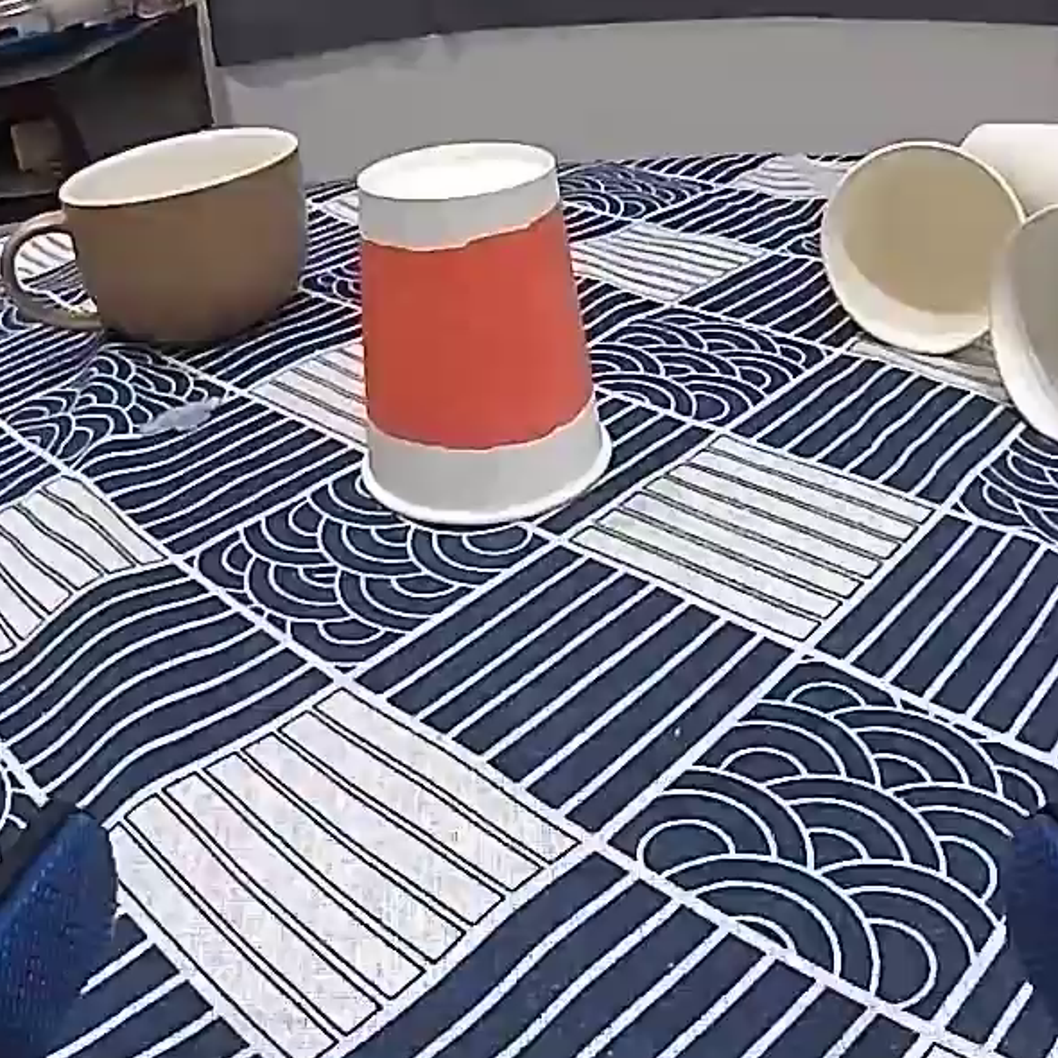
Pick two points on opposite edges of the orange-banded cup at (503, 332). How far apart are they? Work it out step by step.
Actual size ~ 6.0 cm
Edges: (362, 336), (584, 330)
Size in pixels = sqrt((584 - 362)**2 + (336 - 330)**2) = 222 px
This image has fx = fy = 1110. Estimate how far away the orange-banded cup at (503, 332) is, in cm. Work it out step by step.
Depth = focal length * actual size / size in pixels = 1110 * 6.0 / 222 = 30.0 cm
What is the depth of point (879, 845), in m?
0.20
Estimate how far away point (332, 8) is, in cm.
103.0
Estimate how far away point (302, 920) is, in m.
0.19
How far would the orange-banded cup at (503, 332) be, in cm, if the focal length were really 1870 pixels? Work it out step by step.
Depth = focal length * actual size / size in pixels = 1870 * 6.0 / 222 = 50.5 cm
